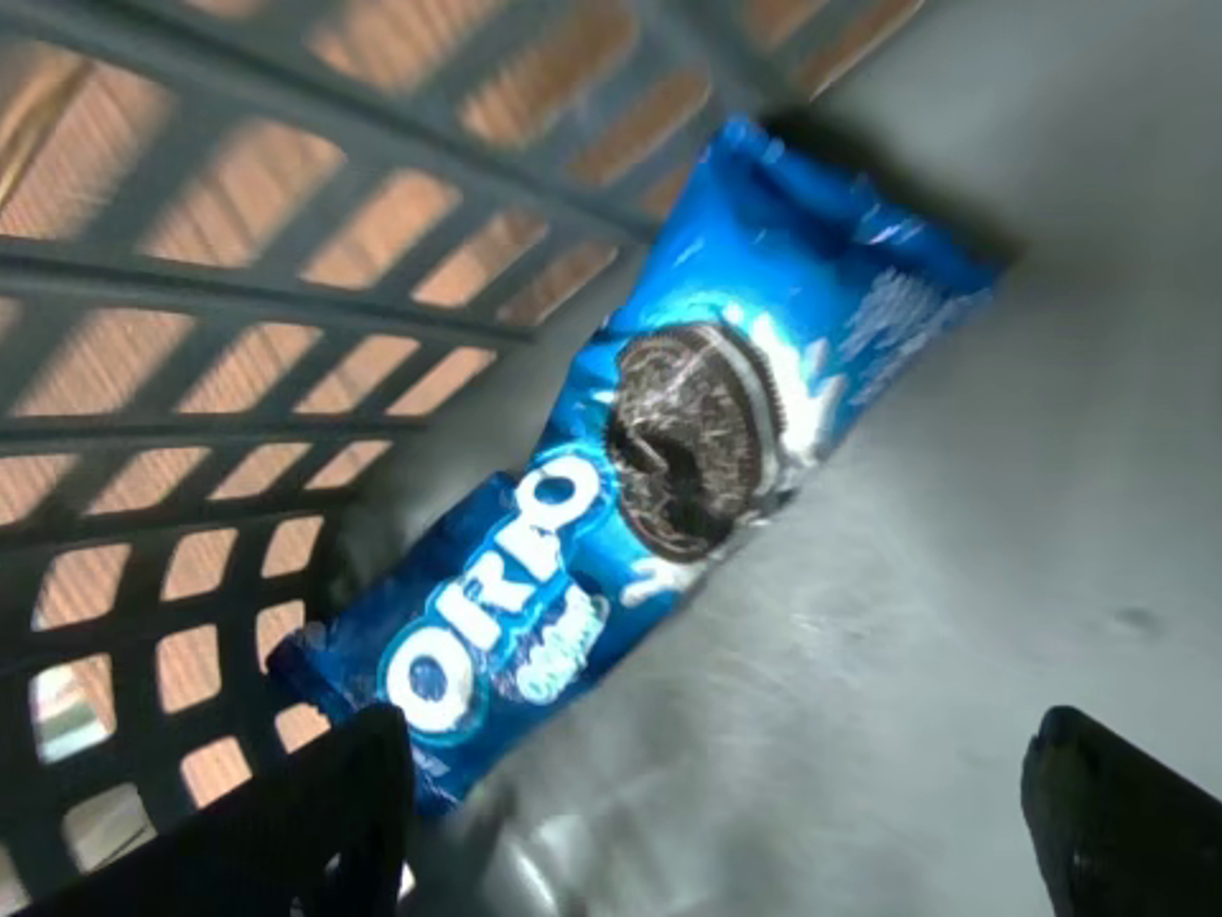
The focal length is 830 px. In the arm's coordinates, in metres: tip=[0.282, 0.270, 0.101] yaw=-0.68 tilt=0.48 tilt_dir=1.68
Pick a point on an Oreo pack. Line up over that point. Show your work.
Oreo pack: at (805, 284)
Where the gripper would land: (851, 575)
Gap right in the image ≈ -0.003 m
Gap up in the image ≈ 0.058 m
Image right, in the arm's axes = (cos(yaw), sin(yaw)) = (cos(-0.68), sin(-0.68)) = (0.778, -0.629)
Image up, in the arm's axes = (-sin(yaw), cos(yaw)) = (0.629, 0.778)
Move = gap right · image right + gap up · image up = -0.003 · (0.778, -0.629) + 0.058 · (0.629, 0.778) = (0.034, 0.047) m
Target = tip + move = (0.282, 0.270) + (0.034, 0.047) = (0.316, 0.317) m
Length of the move = √(0.034² + 0.047²) = 0.058 m
Already lined up (within 0.02 m)? 0.058 ≥ 0.02, so no
